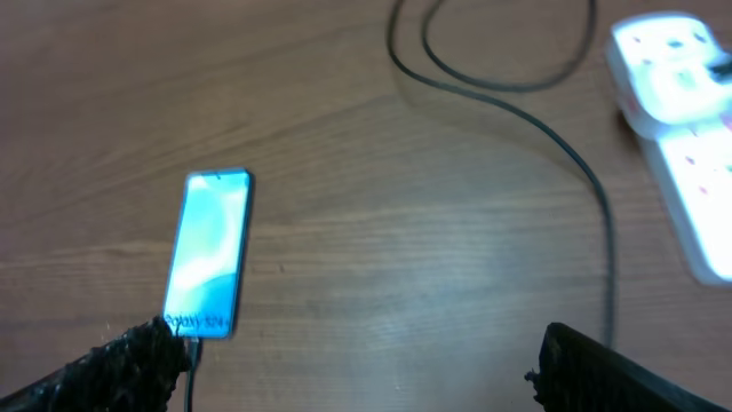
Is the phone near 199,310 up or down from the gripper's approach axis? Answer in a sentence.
For pointing at the phone near 199,310, the required vertical shift in gripper coordinates is down.
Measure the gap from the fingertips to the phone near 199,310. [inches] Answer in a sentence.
The fingertips are 11.3 inches from the phone near 199,310.
